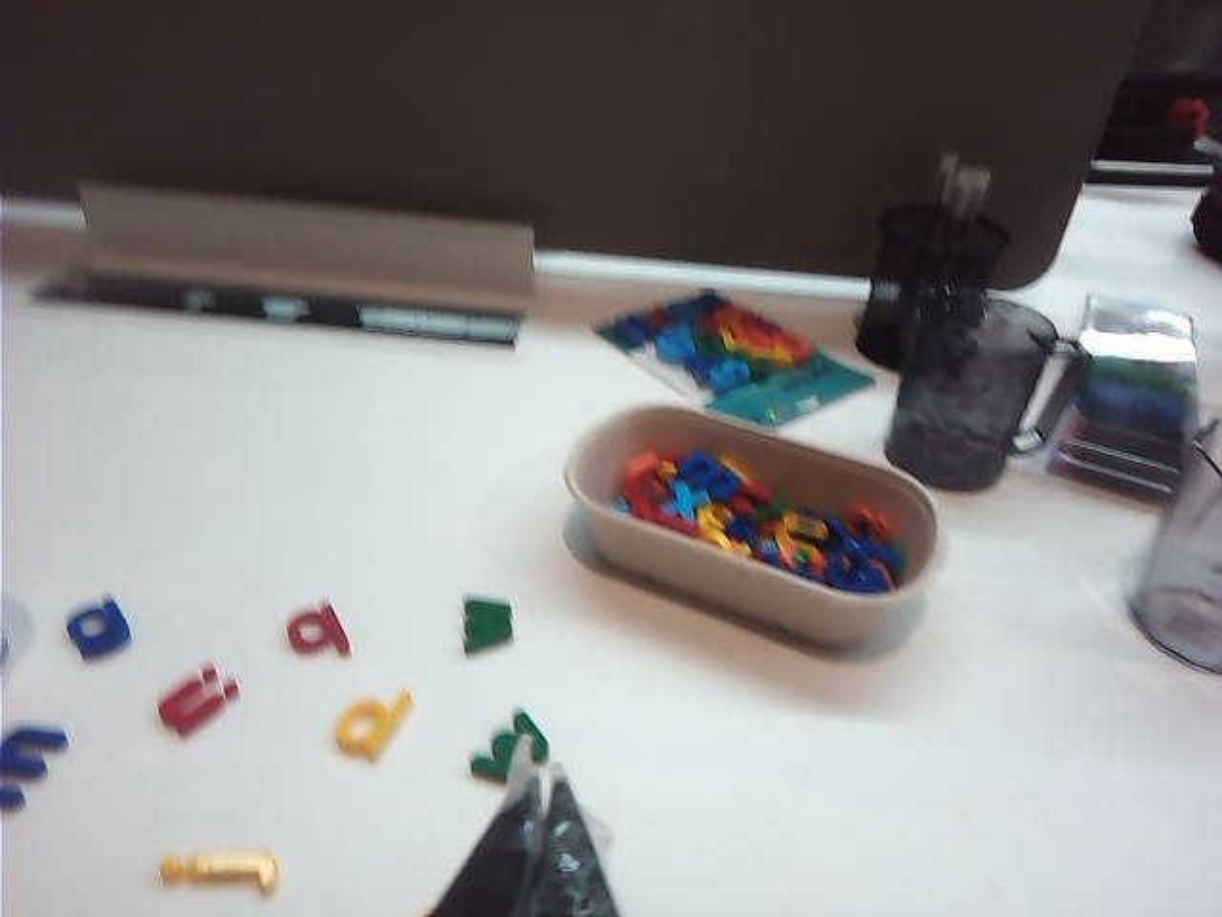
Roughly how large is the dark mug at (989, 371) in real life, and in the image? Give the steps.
Actual size ≈ 11.3 cm
Opposite edges: (951, 488), (1012, 305)
Size in the image = √((1012 - 951)² + (488 - 305)²) = 193 px
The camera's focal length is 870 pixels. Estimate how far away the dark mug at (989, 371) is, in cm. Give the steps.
Depth = focal length × actual size / size in the image = 870 × 11.3 / 193 = 50.9 cm
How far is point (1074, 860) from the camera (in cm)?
33.7
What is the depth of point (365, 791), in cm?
34.4
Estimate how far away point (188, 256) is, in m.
0.714
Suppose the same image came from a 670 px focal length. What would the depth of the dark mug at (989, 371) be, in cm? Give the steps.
Depth = focal length × actual size / size in the image = 670 × 11.3 / 193 = 39.2 cm
